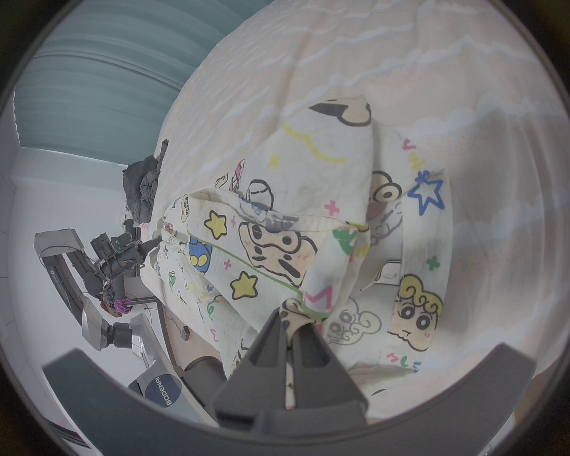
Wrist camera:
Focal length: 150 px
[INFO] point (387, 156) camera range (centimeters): 7.5
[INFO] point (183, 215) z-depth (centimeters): 25.3
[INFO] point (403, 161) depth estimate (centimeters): 7.0
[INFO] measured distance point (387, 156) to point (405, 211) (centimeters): 3.4
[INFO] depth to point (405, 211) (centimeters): 7.7
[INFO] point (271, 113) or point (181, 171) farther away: point (181, 171)
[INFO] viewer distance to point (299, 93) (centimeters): 13.2
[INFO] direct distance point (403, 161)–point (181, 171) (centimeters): 43.1
